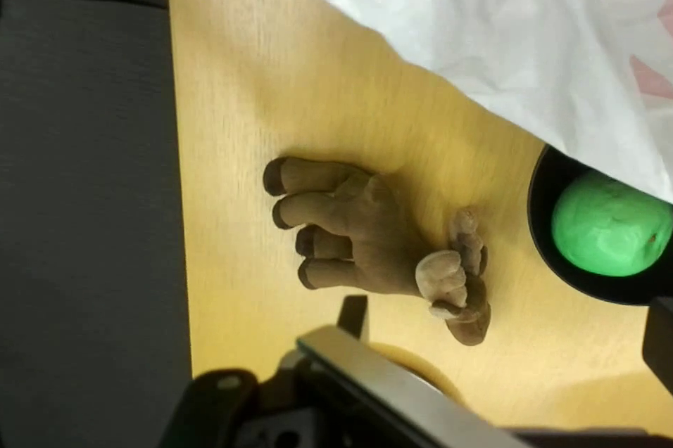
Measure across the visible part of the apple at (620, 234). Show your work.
Physical size: about 7.7 cm
Edge pixels: (554, 204), (662, 253)
Size in the image = sqrt((662 - 554)^2 + (253 - 204)^2) = 119 px
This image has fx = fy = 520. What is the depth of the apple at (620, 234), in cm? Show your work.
Depth = focal length * physical size / size in the image = 520 * 7.7 / 119 = 33.6 cm
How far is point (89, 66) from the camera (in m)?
1.509
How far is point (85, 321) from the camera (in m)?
2.112
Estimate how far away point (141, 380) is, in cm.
227.8
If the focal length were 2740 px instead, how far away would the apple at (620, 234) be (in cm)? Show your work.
Depth = focal length * physical size / size in the image = 2740 * 7.7 / 119 = 177.3 cm
